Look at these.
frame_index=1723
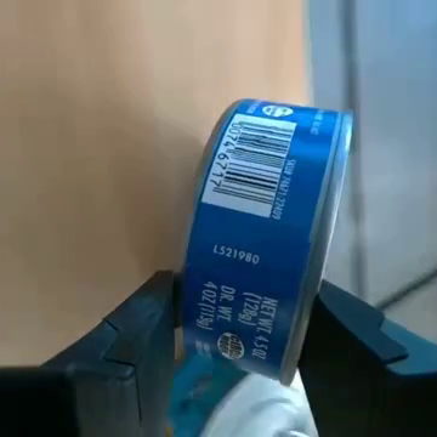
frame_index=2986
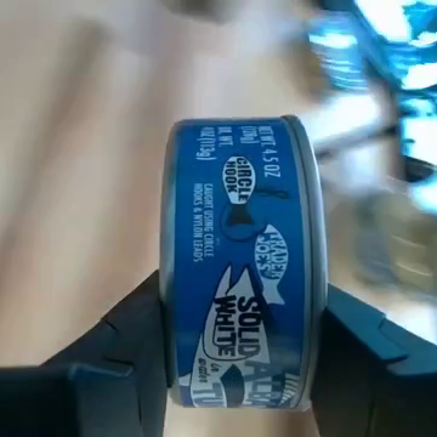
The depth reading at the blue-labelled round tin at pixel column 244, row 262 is 8.0 centimeters.
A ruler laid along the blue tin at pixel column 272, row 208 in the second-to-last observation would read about 6.2 centimeters.
